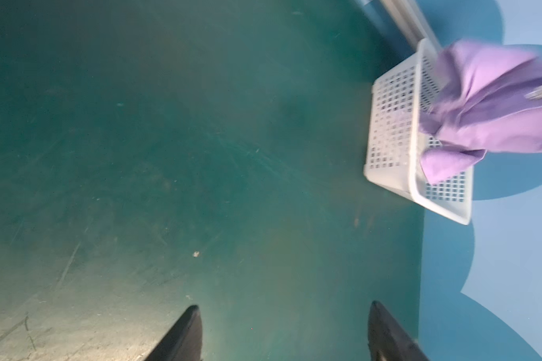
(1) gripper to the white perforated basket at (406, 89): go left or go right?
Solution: right
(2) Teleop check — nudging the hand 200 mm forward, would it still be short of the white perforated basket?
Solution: yes
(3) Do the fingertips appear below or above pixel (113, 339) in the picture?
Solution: above
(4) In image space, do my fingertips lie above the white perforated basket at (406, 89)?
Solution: no
